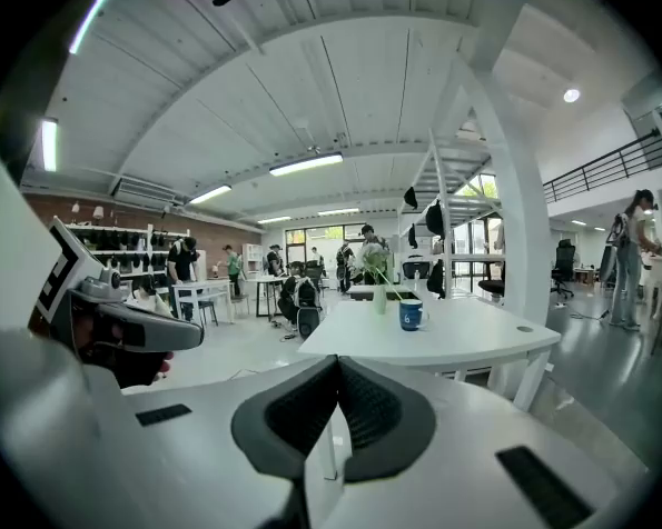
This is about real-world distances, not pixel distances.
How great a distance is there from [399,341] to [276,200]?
5.791 m

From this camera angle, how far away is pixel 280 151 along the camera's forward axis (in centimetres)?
288.2

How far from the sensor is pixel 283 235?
17.919ft

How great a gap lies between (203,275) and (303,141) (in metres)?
4.717

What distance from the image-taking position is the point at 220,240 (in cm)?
541.6

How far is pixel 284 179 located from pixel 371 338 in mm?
4448

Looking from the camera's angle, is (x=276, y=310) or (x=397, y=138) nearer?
(x=397, y=138)

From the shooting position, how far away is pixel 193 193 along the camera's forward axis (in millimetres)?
3971

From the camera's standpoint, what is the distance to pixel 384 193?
484.0cm

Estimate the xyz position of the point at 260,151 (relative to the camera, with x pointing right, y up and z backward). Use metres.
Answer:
(-1.352, 2.191, -2.801)

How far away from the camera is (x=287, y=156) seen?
10.037ft

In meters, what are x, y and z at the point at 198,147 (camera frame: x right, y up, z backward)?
(-2.382, 2.143, -2.245)

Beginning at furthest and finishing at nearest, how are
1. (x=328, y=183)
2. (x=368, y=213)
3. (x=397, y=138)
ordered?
(x=368, y=213) → (x=328, y=183) → (x=397, y=138)

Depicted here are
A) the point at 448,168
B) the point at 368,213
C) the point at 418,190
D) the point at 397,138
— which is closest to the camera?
the point at 448,168

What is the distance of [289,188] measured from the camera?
14.963ft

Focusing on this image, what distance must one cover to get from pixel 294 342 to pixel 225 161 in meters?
3.756

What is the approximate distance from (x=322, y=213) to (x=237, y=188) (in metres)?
2.595

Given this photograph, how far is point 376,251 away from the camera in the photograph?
0.709 metres

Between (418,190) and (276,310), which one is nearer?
(418,190)

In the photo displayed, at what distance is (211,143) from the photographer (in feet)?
7.439

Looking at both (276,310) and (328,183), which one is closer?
(276,310)

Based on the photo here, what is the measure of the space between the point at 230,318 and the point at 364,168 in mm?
4455

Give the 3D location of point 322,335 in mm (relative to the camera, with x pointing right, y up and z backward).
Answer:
(-32, -248, -559)
